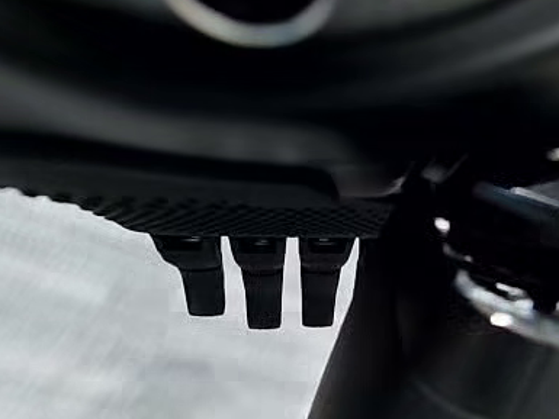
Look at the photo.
**What's the distance between point (x=365, y=284) and point (x=167, y=416)?
(1) 600 millimeters
(2) 278 millimeters**
1

**What's the distance between point (x=183, y=89) and point (x=549, y=400)?
(1) 61 millimeters
(2) 38 millimeters**
1

**What's the distance between point (x=192, y=397) and point (x=6, y=77)?
(1) 290 millimeters
(2) 627 millimeters**
2

**Given point (x=183, y=89) and point (x=192, y=397), return the one closer to the camera.
(1) point (x=183, y=89)
(2) point (x=192, y=397)**
1

**what is distance of point (x=6, y=77) to the camera
(1) 58 millimeters
(2) 27 millimeters**
1

**So how far away from us is point (x=549, y=400) in this picture?
(1) 88 millimeters
(2) 51 millimeters
(3) 149 millimeters
(4) 30 millimeters**
2

